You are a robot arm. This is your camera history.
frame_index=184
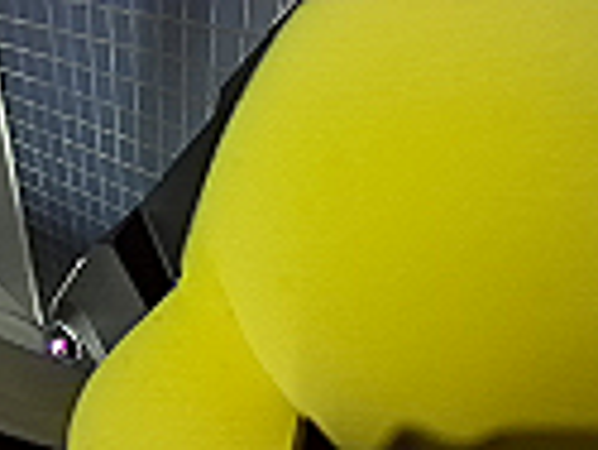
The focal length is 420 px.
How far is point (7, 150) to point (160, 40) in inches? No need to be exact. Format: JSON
{"result_in": 24}

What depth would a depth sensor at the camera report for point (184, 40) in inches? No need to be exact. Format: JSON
{"result_in": 23}

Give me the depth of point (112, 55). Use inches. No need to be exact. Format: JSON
{"result_in": 27}

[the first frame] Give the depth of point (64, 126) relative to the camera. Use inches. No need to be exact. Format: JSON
{"result_in": 32}

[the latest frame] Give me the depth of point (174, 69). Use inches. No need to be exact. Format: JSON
{"result_in": 25}

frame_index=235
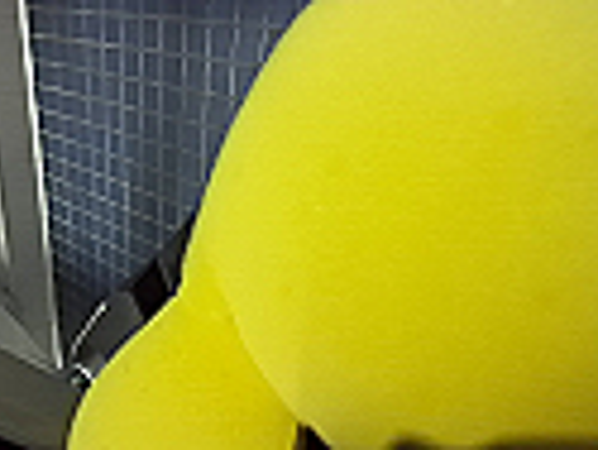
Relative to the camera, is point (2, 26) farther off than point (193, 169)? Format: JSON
{"result": true}

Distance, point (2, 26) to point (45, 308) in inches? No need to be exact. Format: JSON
{"result_in": 29}

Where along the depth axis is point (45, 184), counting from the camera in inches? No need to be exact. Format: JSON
{"result_in": 40}

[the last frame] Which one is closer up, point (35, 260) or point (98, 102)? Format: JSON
{"result": "point (98, 102)"}

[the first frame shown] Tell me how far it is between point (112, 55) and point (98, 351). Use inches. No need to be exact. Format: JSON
{"result_in": 19}

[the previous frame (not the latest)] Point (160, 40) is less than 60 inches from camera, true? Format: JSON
{"result": true}

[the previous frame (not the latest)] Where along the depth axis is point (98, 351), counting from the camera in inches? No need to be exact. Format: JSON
{"result_in": 19}

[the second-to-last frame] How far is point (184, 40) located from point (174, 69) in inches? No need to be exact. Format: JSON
{"result_in": 2}

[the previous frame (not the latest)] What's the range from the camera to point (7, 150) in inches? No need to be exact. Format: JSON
{"result_in": 38}

